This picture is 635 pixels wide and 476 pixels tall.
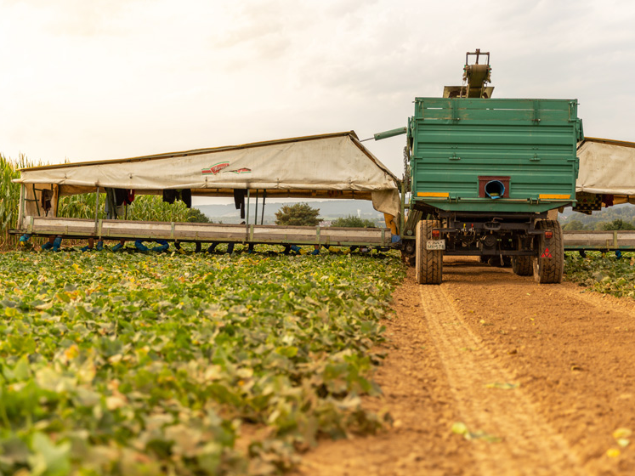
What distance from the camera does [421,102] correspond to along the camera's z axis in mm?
11218

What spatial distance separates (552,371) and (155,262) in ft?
35.9

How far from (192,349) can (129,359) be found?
1.47 ft

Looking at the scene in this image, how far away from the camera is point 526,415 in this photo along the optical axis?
3813 mm

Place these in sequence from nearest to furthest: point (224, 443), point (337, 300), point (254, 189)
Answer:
point (224, 443), point (337, 300), point (254, 189)

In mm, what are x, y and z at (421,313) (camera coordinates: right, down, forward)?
(1529, 1109, 8099)

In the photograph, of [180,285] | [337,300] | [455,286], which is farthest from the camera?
[455,286]

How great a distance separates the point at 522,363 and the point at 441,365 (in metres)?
0.74

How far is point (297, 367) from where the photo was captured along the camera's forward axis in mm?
4128

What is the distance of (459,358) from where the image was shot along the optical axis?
5434 millimetres

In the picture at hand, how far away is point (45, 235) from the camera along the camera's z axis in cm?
1844

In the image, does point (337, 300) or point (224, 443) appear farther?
point (337, 300)

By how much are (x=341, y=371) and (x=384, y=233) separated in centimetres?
1362

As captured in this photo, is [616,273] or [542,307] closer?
[542,307]

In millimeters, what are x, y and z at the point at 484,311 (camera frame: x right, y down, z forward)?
(2466, 1083, 8094)

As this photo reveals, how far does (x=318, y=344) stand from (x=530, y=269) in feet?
34.0

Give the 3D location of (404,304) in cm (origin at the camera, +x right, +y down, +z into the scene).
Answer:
(139, 107, 879)

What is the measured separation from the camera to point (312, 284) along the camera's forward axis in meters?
7.98

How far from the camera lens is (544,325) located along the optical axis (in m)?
7.03

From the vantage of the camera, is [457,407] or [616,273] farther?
[616,273]

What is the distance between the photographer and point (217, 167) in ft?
60.4

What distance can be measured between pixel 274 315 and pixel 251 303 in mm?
667

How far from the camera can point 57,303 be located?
6.53 metres
